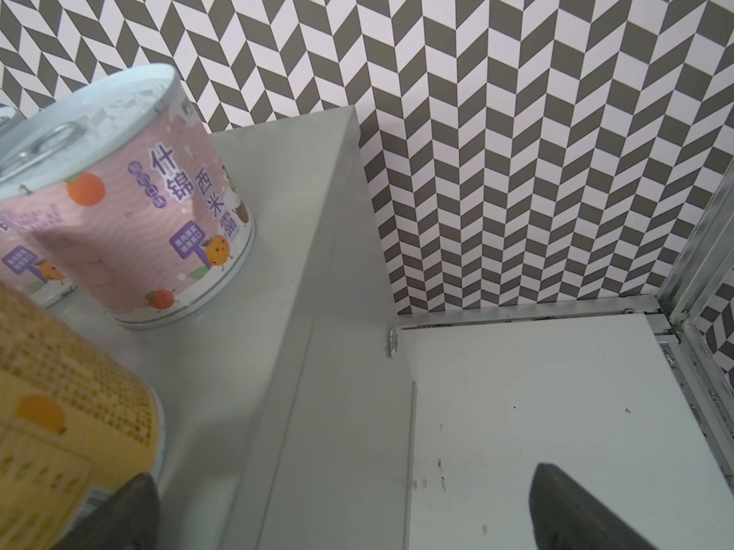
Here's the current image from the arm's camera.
> How much does the wrist need to advance for the fingertips to be even with the pull-tab lid at 95,119? Round it. Reply in plain English.
Ignoring sideways offset, the pull-tab lid at 95,119 is ahead of the fingertips along the gripper's axis by 7 cm.
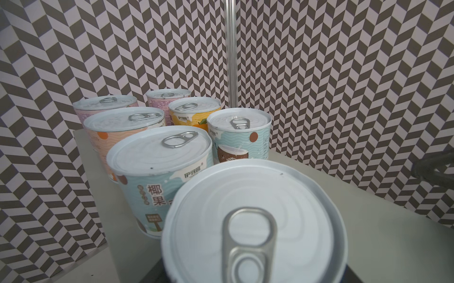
> How much does the wrist need to advance for the fingertips to be even with the light blue-white can at 156,159? Round it. Reply in plain English.
Ignoring sideways offset, the light blue-white can at 156,159 is ahead of the fingertips along the gripper's axis by 4 cm.
